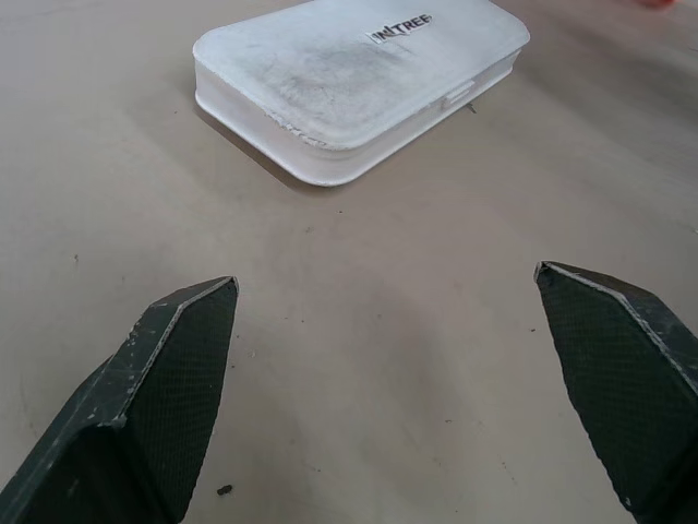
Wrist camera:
<question>what is distance of the surface at (488, 474) to the camera</question>
<answer>I'd say 12.1 cm.</answer>
<question>what is distance of the surface at (156, 155) to the camera</question>
<answer>I'd say 17.3 cm.</answer>
<question>what is distance of the surface at (247, 179) to the camera</question>
<answer>I'd say 17.5 cm.</answer>
<question>what is distance of the surface at (156, 99) to the camera</question>
<answer>I'd say 19.4 cm.</answer>
<question>what is distance of the surface at (336, 371) to the camera</question>
<answer>I'd say 13.3 cm.</answer>
